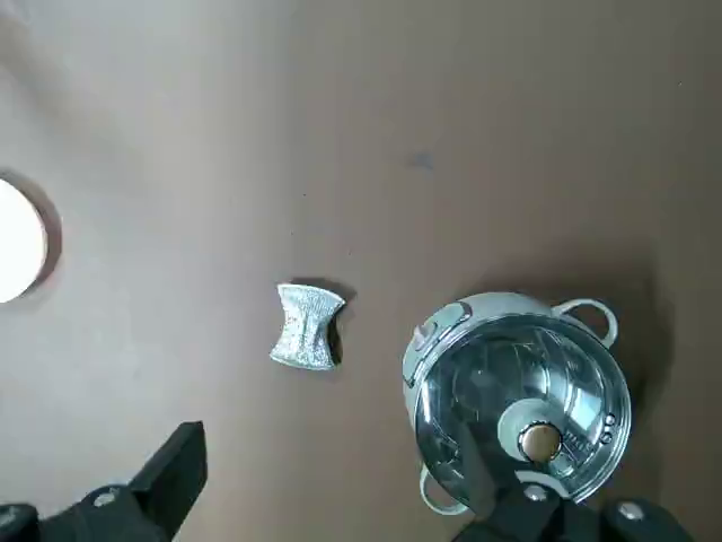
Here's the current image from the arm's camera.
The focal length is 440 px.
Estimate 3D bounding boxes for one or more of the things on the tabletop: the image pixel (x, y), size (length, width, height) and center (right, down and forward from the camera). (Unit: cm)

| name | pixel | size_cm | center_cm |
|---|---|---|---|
| silver sponge | [308, 309] | [11.4, 8.8, 1.5] | [-7.6, 7.8, 60.8] |

